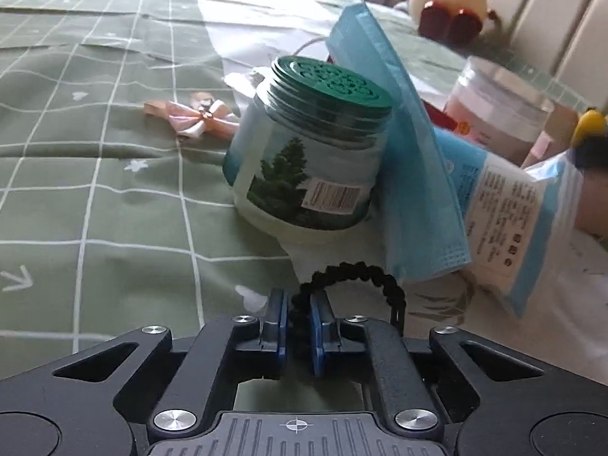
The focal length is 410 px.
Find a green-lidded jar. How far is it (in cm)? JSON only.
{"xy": [304, 155], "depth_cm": 18.6}
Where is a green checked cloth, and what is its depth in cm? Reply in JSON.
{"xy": [34, 219], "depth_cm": 16.6}
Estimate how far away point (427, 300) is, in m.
0.198
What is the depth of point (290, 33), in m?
0.563
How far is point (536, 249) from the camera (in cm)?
18.0
